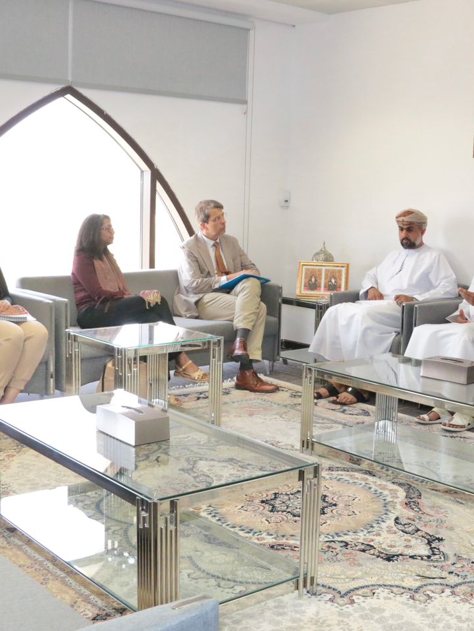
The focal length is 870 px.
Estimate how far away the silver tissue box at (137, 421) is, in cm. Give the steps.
Edges: (98, 405), (169, 438)
True size ≈ 29.3 cm
Size in pixels = √((169 - 98)² + (438 - 405)²) = 78 px
Depth = focal length × true size / size in pixels = 870 × 29.3 / 78 = 326.8 cm
